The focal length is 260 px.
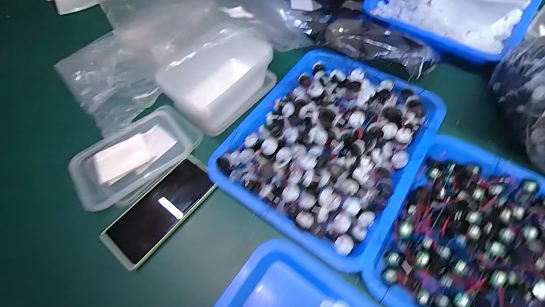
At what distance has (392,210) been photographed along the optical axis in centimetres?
34.5

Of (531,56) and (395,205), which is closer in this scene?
(395,205)

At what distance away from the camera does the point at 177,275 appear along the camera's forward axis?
487 millimetres

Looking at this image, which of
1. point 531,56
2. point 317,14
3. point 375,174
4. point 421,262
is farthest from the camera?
point 317,14

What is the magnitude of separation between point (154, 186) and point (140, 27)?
0.960 feet

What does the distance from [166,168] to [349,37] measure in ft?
1.341

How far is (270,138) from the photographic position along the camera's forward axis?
38.2 cm

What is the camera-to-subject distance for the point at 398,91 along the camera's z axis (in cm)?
43.9

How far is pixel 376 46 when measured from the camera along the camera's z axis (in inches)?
19.37

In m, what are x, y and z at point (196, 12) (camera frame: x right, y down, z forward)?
(-0.139, -0.256, 0.479)

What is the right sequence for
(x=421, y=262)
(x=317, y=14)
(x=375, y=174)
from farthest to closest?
(x=317, y=14)
(x=375, y=174)
(x=421, y=262)

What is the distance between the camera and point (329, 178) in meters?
0.350

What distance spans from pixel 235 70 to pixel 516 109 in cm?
45.8

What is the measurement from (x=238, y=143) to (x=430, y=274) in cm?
30.6

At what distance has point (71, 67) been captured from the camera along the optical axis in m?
0.448

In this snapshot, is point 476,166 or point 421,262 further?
point 476,166

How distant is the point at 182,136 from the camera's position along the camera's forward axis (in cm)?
43.6

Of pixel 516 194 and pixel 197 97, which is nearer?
pixel 516 194

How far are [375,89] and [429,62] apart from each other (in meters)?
0.115

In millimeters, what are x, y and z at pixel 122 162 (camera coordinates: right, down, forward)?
(-234, 14, 410)

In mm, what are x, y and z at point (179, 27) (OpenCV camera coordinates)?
(-167, -225, 471)

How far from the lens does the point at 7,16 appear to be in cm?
39.6

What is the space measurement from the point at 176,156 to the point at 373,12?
1.590ft
